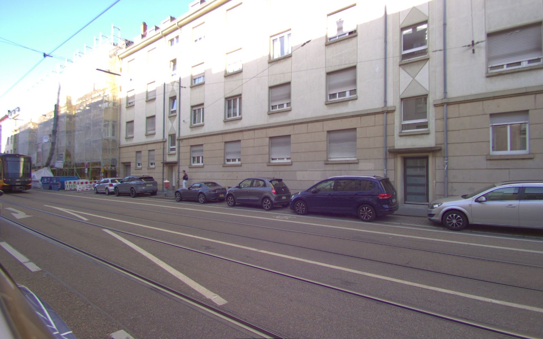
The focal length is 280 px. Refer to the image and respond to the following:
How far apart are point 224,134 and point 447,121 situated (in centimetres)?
1400

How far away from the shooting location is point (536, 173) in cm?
1039

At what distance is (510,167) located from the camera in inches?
428

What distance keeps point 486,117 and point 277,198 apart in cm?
923

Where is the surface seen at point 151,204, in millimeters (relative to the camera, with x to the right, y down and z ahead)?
(-6694, 2009, 16330)

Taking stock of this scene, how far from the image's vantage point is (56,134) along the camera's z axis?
126 ft

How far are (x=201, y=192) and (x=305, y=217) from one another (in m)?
7.33

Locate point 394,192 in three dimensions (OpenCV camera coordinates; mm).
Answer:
(4631, 856, 10231)

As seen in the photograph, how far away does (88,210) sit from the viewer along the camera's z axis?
41.1 feet

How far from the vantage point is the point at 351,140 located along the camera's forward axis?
15.0 meters

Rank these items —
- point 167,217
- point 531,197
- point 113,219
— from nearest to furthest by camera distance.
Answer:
point 531,197 < point 113,219 < point 167,217

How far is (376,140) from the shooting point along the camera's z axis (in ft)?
45.9

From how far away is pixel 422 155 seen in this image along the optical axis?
42.1 ft

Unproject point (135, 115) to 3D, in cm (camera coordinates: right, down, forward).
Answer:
(-1368, -531, 2928)

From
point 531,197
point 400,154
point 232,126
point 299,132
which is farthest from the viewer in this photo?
point 232,126

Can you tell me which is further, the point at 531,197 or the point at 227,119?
the point at 227,119

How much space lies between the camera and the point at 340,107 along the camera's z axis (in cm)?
1523

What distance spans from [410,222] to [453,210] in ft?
5.29

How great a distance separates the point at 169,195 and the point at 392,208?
1799 cm

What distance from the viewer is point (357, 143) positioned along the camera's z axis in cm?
1463

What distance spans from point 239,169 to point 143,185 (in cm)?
759

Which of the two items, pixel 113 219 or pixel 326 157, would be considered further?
pixel 326 157

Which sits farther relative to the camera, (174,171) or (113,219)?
(174,171)
